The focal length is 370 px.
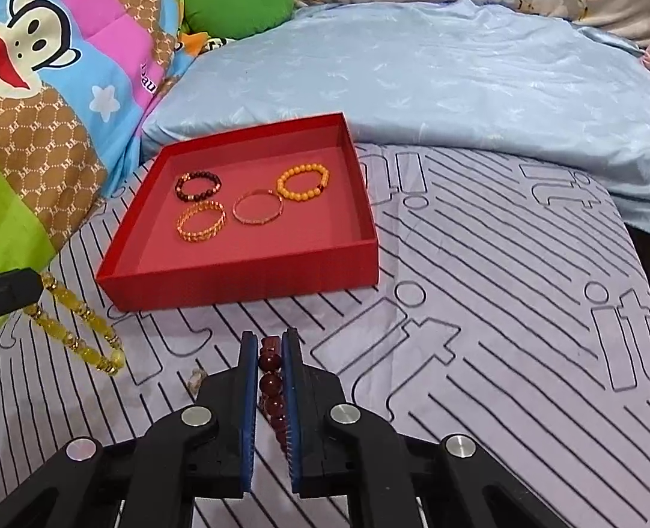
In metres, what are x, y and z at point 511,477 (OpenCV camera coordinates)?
(0.041, 0.044, 0.062)

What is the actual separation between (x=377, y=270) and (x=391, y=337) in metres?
0.053

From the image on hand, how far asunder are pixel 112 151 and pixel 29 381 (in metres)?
0.369

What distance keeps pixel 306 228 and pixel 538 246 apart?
229 millimetres

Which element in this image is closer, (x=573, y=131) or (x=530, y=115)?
(x=573, y=131)

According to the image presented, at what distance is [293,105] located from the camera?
49.8 cm

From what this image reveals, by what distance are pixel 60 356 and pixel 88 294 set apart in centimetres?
7.9

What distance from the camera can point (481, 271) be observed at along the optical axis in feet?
0.987

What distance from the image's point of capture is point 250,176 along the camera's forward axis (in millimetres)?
442

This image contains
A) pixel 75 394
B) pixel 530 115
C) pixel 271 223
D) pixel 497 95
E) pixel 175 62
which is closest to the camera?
pixel 75 394

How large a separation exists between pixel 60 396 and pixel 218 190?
293 mm

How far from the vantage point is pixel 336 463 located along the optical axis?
7.1 cm

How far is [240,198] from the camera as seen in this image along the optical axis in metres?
0.409

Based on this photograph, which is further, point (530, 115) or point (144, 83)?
point (144, 83)

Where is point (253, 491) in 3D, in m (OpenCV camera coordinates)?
(-0.040, 0.145, 0.202)

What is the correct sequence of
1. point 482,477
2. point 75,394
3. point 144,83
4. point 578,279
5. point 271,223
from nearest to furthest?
1. point 482,477
2. point 75,394
3. point 578,279
4. point 271,223
5. point 144,83

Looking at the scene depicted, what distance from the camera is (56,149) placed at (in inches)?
15.42

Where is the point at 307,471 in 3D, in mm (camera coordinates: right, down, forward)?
(-2, 43, 68)

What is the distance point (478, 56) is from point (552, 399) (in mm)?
630

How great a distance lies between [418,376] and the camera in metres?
0.247

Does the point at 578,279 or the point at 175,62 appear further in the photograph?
the point at 175,62

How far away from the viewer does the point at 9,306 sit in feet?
0.408

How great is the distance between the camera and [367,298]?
0.298m
